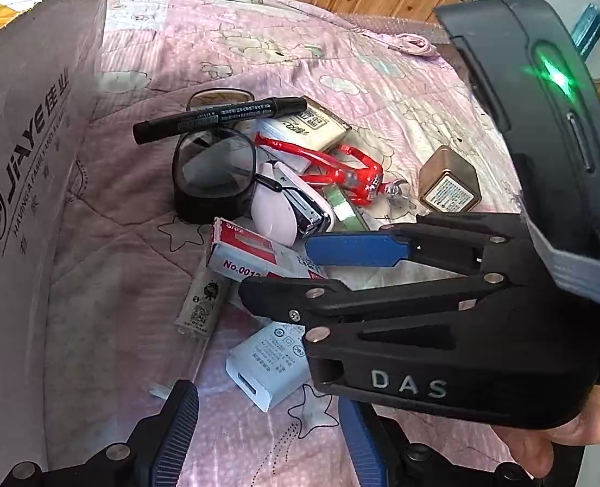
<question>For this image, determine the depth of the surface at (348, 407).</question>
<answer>9.9 cm</answer>
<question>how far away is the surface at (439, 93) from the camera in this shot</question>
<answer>57.1 cm</answer>
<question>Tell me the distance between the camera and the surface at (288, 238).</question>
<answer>19.4 cm</answer>
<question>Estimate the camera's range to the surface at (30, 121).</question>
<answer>10.0 cm</answer>
